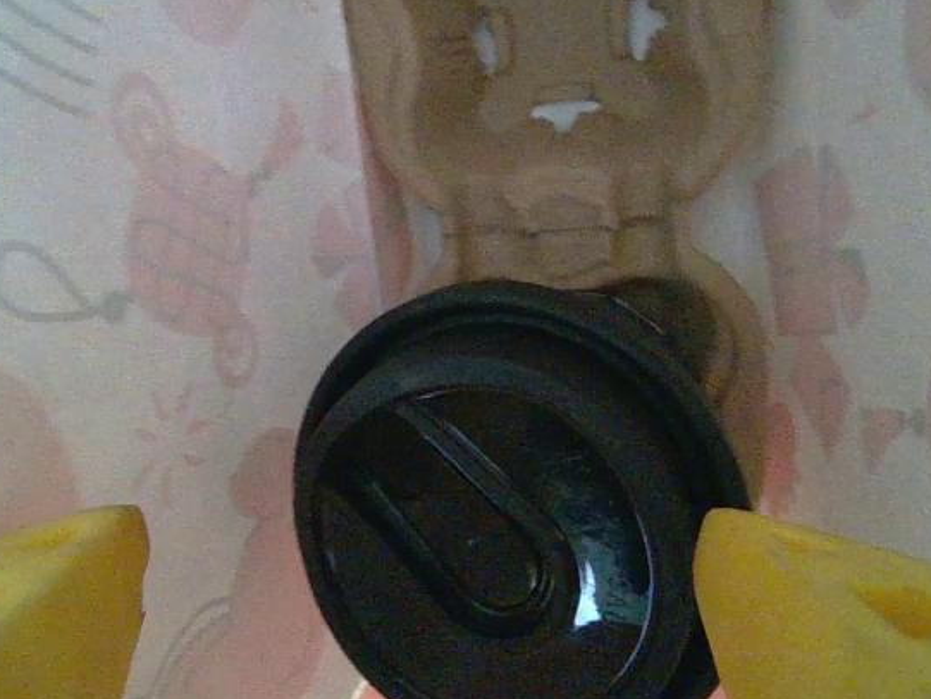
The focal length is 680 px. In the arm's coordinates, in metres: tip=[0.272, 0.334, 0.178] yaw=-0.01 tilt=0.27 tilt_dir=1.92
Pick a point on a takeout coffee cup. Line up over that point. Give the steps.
Takeout coffee cup: pixel (511, 519)
Spot straight below the gripper: (444, 429)
Gap right in the picture: about 0.013 m
Gap up in the picture: about -0.015 m
Picture right, in the arm's axes = (cos(yaw), sin(yaw)) = (cos(-0.01), sin(-0.01)) = (1.000, -0.010)
Picture up, in the arm's axes = (-sin(yaw), cos(yaw)) = (0.010, 1.000)
Move = gap right * picture right + gap up * picture up = 0.013 * (1.000, -0.010) + (-0.015) * (0.010, 1.000) = (0.013, -0.015) m
New position = tip + move = (0.272, 0.334) + (0.013, -0.015) = (0.285, 0.319) m
Length of the move = sqrt(0.013^2 + (-0.015)^2) = 0.01985 m
Already lined up (within 0.02 m)? 0.01985 < 0.02, so yes
